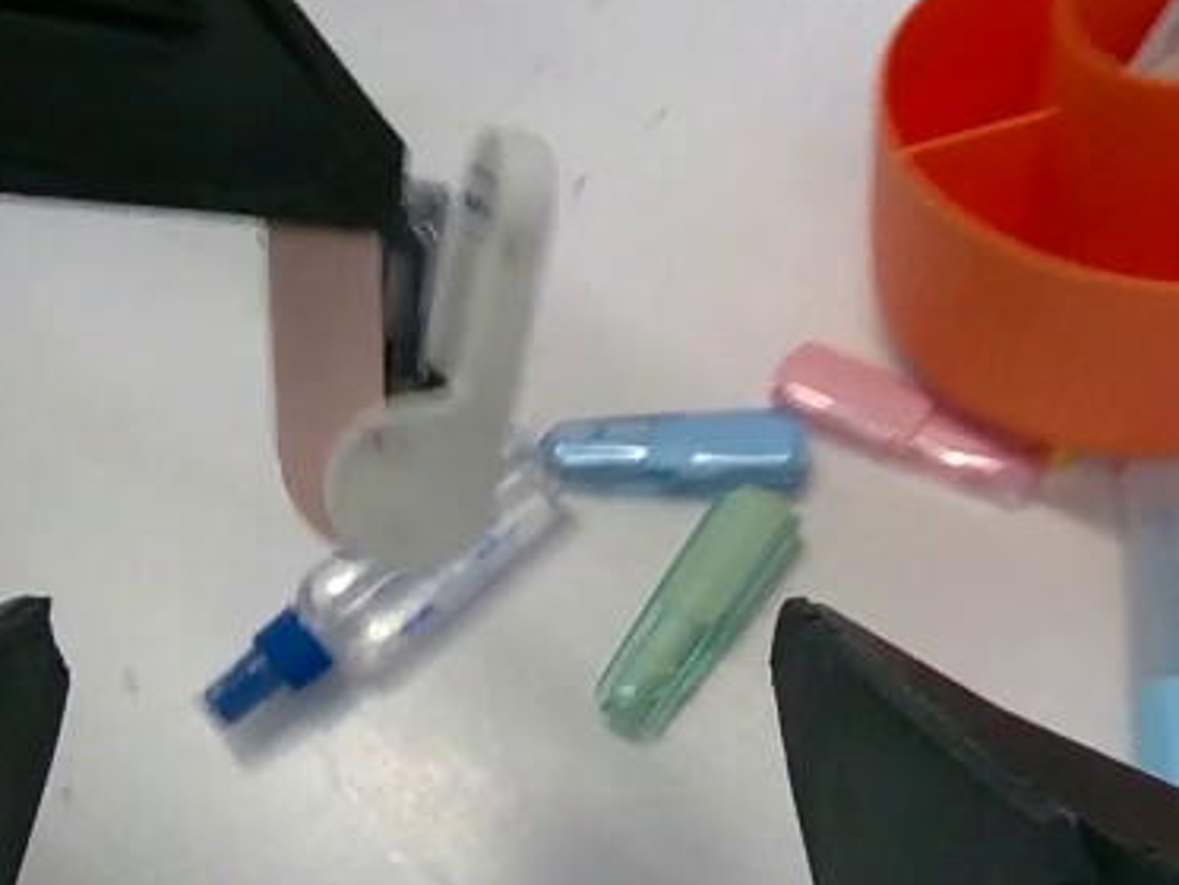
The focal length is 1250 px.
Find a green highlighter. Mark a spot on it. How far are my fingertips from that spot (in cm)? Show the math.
Where the fingertips would meet: pixel (411, 634), depth ≈ 14.9 cm
Green highlighter: pixel (738, 548), depth ≈ 37.0 cm
Ahead = object depth − fingertip depth = 37.0 − 14.9 = 22.1 cm
Right of the fingertips ≈ 8.8 cm
Down from the fingertips ≈ 0.3 cm
Total distance = √(ahead² + right² + down²) = √(22.1² + 8.8² + 0.3²) = 23.8 cm
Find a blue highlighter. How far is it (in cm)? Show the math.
Pixel: (703, 453)
Opposite edges: (545, 464), (807, 448)
Apparent size = √((807 − 545)² + (464 − 448)²) = 262 px
Actual size ≈ 8.2 cm
Distance = focal length × actual size ÷ apparent size = 1250 × 8.2 ÷ 262 = 39.1 cm
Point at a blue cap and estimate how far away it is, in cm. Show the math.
Pixel: (289, 659)
Opposite edges: (222, 722), (312, 632)
Apparent size = √((312 − 222)² + (722 − 632)²) = 127 px
Actual size ≈ 3.8 cm
Distance = focal length × actual size ÷ apparent size = 1250 × 3.8 ÷ 127 = 37.4 cm
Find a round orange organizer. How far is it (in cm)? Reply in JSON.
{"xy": [1145, 333], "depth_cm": 30.5}
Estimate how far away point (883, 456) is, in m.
0.389
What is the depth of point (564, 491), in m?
0.407
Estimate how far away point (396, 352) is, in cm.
17.7
